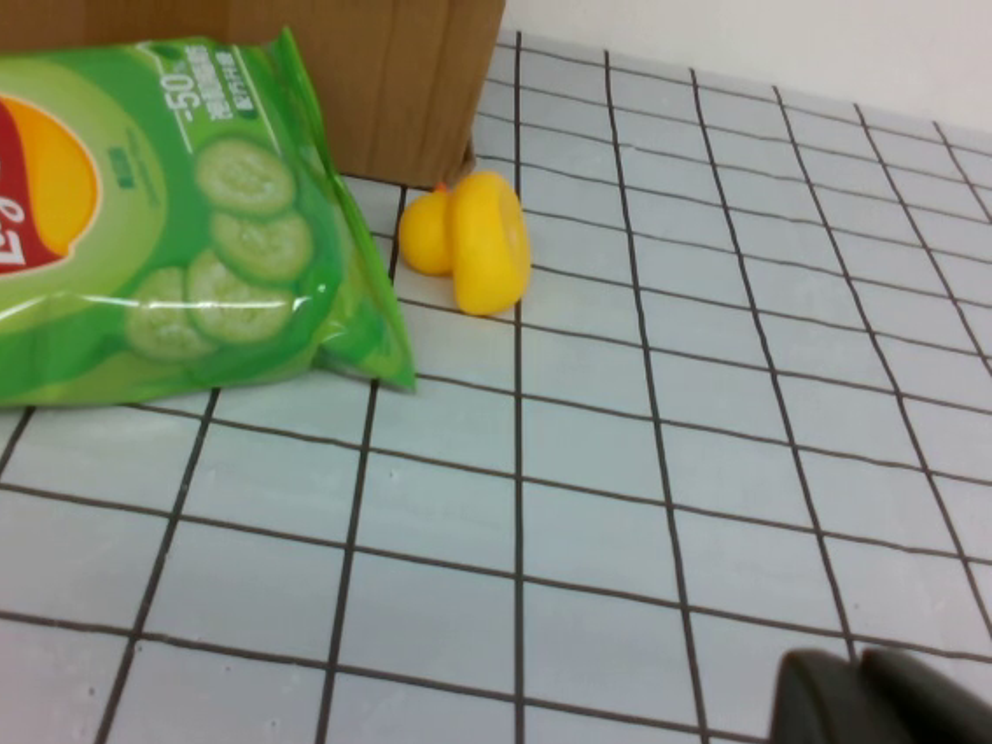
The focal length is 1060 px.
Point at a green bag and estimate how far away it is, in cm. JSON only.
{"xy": [114, 223], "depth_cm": 29.0}
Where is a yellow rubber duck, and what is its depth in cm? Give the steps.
Location: (464, 231)
Endpoints: (443, 185), (493, 312)
Size in pixels = √((493 - 443)² + (312 - 185)²) = 136 px
Actual size ≈ 5.1 cm
Depth = focal length · actual size / size in pixels = 1060 · 5.1 / 136 = 39.8 cm
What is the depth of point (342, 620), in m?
0.276
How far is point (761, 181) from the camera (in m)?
0.508
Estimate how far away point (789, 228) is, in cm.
47.9
